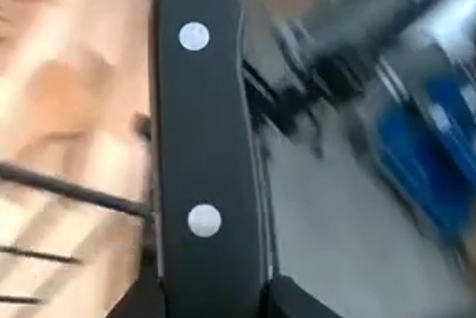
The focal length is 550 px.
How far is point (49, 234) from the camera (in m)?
0.36
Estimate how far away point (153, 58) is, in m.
0.11
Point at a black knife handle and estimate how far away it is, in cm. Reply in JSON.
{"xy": [209, 221], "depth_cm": 10.3}
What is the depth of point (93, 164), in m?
0.44
